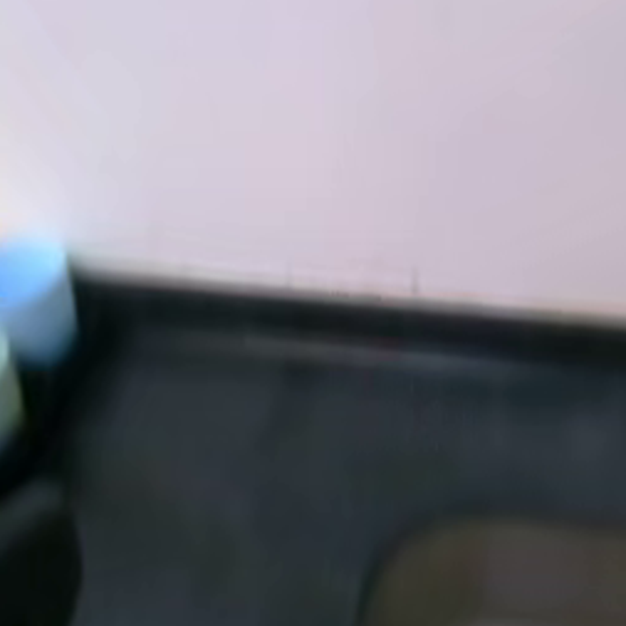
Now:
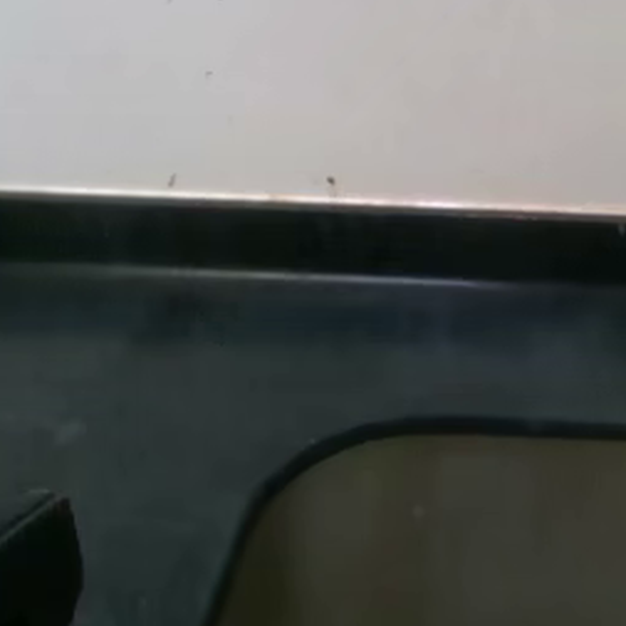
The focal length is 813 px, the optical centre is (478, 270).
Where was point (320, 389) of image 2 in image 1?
[409, 477]
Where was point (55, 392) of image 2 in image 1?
[222, 470]
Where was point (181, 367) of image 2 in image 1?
[308, 449]
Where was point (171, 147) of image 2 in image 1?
[288, 255]
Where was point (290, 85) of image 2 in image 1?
[383, 220]
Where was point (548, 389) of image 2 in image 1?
[575, 485]
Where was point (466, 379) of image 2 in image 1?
[515, 472]
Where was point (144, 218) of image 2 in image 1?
[268, 305]
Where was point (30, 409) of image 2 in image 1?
[208, 488]
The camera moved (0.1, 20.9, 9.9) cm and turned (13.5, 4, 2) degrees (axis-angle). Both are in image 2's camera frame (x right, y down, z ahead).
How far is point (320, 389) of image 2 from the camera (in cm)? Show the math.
Same point in image 1: (409, 477)
Lens distortion: small
Without the rotation = (409, 477) rotated by (-13.5, -4, -2) degrees = (353, 705)
Parallax in y = 705 - 389 = 316 px
Pixels from centre = 705 - 270 = 435 px
Depth = (focal length * move down - pixels from centre * move ahead) / parallax = (813 * 20.9 - 435 * 9.9) / 316 = (16991.7 - 4306.5) / 316 = 12685.2 / 316 = 40.1 cm
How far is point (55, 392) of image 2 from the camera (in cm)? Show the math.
Same point in image 1: (222, 470)
Lens distortion: small
Without the rotation = (222, 470) rotated by (-13.5, -4, -2) degrees = (141, 710)
Parallax in y = 710 - 392 = 318 px
Pixels from centre = 710 - 270 = 440 px
Depth = (focal length * move down - pixels from centre * move ahead) / parallax = (813 * 20.9 - 440 * 9.9) / 318 = (16991.7 - 4356) / 318 = 12635.7 / 318 = 39.7 cm
